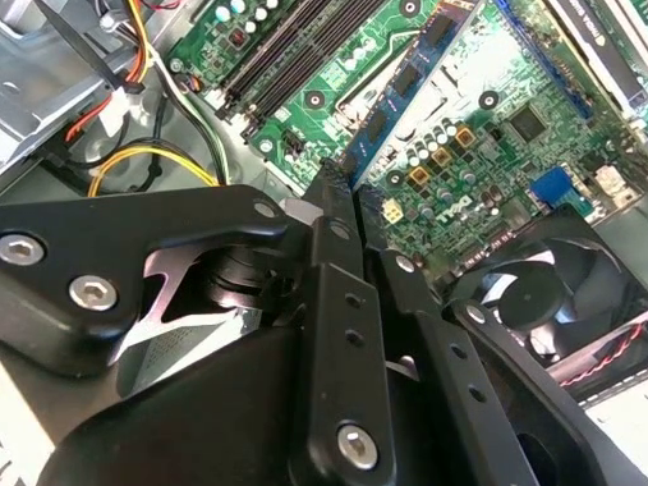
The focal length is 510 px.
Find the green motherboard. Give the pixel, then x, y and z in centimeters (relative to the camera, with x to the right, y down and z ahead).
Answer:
(496, 123), at (10.7, -7.4, 31.8)

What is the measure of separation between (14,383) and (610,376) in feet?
0.780

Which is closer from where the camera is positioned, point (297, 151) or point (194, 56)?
point (194, 56)

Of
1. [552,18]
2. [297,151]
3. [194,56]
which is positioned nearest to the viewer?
[552,18]

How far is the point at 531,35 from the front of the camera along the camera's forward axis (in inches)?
10.80

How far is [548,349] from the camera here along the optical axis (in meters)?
0.250

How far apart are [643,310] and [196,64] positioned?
261 mm

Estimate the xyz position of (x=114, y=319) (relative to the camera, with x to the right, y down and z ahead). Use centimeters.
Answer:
(-3.0, 1.1, 7.1)

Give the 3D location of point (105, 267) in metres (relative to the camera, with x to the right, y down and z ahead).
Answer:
(-0.034, 0.004, 0.078)

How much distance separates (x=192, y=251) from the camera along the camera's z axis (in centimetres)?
9.7

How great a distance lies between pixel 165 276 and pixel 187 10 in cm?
24.1

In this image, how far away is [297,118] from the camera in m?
0.315

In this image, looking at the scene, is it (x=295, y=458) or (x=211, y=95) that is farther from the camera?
(x=211, y=95)

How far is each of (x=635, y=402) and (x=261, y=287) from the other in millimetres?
193

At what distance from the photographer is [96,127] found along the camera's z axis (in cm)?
32.0

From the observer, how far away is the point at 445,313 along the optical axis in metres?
0.119

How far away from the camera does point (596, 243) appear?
0.261m

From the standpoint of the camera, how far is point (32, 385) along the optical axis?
6.8 cm
